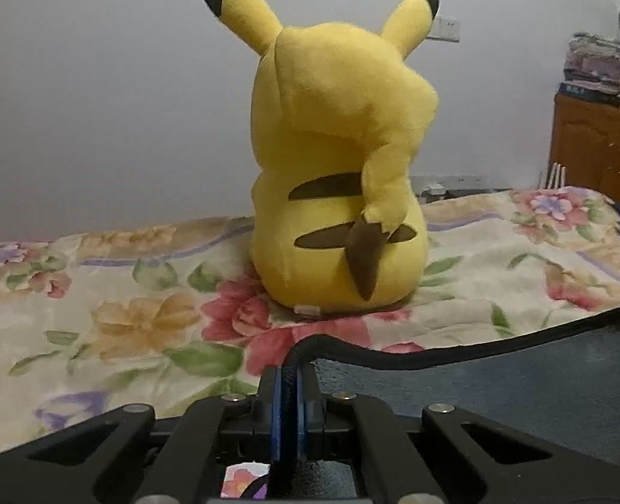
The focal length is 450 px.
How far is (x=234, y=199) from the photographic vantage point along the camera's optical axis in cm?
150.9

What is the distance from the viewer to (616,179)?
52.63 inches

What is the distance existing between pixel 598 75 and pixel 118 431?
6.171 feet

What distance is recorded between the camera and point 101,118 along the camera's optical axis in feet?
4.25

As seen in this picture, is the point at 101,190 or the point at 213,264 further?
the point at 101,190

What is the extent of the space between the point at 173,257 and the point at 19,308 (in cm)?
25.7

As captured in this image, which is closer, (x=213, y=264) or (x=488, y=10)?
(x=213, y=264)

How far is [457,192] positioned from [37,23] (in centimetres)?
164.3

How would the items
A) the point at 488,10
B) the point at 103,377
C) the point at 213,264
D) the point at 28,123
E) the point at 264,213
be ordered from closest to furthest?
the point at 103,377 → the point at 264,213 → the point at 213,264 → the point at 28,123 → the point at 488,10

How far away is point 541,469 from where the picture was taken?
0.210ft

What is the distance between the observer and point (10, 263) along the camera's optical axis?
613mm

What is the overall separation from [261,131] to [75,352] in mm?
354

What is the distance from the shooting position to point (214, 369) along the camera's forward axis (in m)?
0.45

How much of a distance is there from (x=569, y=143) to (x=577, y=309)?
1.33m

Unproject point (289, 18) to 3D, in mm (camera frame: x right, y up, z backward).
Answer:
(-60, 757, -1307)

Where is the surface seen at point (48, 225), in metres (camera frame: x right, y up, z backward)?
(-0.928, 0.102, -1.394)

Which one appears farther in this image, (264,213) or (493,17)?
(493,17)

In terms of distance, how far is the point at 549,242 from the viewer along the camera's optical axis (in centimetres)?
75.9

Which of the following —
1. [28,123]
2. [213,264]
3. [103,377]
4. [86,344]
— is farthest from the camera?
[28,123]

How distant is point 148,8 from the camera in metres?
1.19

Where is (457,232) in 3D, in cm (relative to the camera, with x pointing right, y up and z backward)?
(26.1, 3.6, -76.5)

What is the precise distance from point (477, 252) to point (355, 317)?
0.29 metres

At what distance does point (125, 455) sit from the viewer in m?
0.07
